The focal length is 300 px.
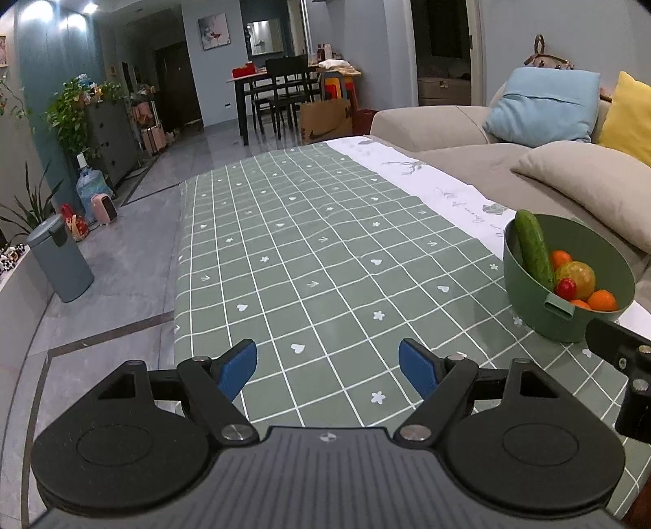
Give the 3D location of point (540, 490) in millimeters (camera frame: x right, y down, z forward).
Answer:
(39, 40, 34)

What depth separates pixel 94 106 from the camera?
187.0 cm

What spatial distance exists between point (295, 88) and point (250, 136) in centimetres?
80.6

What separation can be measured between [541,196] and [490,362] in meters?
0.491

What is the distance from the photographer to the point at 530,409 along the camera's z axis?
0.192ft

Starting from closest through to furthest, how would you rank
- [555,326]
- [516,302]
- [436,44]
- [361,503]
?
[361,503], [555,326], [516,302], [436,44]

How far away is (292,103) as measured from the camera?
282.6 centimetres

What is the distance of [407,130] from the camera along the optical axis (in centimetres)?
92.6

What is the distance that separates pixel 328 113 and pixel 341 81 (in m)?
0.431

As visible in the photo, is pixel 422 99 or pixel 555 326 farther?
pixel 422 99

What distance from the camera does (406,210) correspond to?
0.548 metres

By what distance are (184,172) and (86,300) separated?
1.760 metres

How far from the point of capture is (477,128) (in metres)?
0.960

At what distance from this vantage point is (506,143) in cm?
87.0

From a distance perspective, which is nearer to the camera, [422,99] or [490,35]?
[490,35]

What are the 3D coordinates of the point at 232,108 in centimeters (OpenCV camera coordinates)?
(-150.4, -259.9, 415.6)

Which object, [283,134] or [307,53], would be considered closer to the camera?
[283,134]

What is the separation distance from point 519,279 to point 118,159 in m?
3.395

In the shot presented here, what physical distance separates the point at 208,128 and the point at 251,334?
4936 mm

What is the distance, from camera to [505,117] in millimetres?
888

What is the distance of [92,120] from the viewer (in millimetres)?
1836

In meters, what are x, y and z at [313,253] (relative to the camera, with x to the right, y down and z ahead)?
(-0.022, -0.029, 0.472)

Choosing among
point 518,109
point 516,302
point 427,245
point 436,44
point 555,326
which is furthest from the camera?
point 436,44
